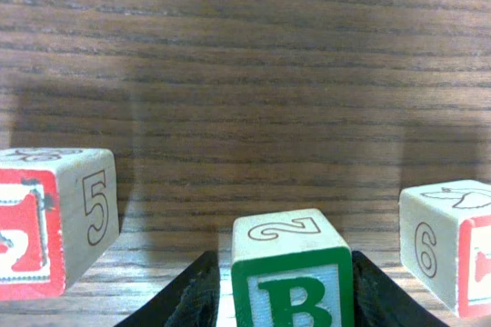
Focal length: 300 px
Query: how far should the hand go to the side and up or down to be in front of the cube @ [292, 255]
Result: 4 millimetres right, 21 millimetres up.
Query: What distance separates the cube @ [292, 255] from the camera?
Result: 71 millimetres.
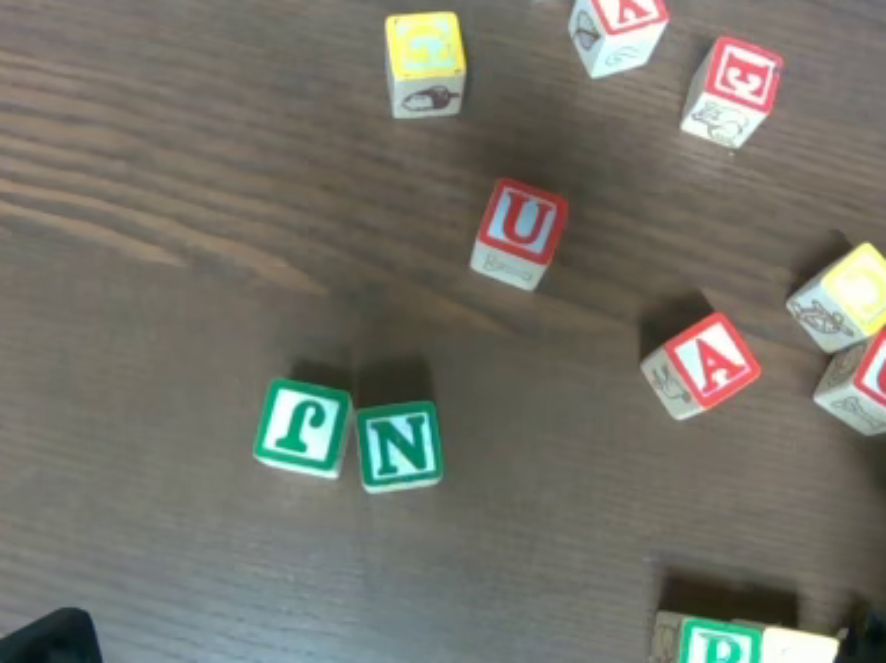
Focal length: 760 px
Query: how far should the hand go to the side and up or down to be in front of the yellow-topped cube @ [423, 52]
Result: 15 millimetres left, 60 millimetres up.
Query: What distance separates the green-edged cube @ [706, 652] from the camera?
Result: 269 millimetres.
